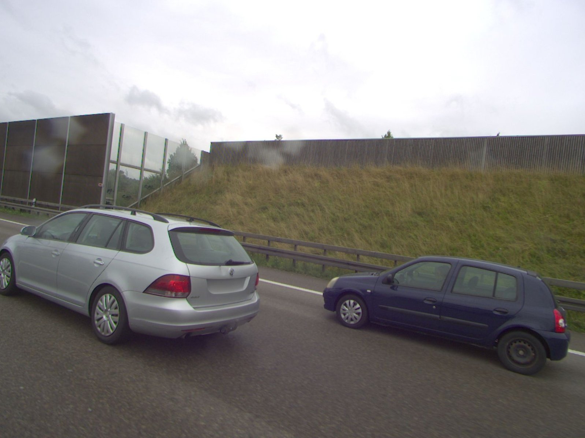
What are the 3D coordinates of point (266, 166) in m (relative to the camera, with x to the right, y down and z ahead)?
(-2.08, -3.98, 28.71)

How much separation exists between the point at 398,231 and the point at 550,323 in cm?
1344

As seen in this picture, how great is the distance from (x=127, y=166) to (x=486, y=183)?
24.0 metres

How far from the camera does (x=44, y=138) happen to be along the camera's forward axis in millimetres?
27489

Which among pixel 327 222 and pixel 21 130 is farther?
pixel 21 130

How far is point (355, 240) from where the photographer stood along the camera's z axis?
59.9ft

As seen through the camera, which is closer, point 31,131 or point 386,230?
point 386,230

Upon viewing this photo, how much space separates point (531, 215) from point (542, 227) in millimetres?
869

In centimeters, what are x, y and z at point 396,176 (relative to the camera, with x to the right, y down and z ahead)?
(658, -260, 2293)

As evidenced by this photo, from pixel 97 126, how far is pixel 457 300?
984 inches

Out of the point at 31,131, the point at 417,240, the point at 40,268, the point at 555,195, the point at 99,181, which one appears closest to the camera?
the point at 40,268

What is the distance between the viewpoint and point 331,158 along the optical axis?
1075 inches

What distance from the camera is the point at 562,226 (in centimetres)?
1593

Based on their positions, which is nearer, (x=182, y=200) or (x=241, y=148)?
(x=182, y=200)

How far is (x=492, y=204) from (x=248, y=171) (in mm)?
17321

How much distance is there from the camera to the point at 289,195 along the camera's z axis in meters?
24.0

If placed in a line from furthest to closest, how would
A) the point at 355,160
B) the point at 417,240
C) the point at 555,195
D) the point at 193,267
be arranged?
the point at 355,160, the point at 555,195, the point at 417,240, the point at 193,267

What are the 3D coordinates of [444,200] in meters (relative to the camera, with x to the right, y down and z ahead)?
(8.12, -0.95, 19.46)

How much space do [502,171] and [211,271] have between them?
22186 millimetres

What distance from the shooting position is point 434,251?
16322 millimetres

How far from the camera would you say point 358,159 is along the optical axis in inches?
1032

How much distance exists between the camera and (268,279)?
3264 millimetres

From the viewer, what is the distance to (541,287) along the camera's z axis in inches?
193
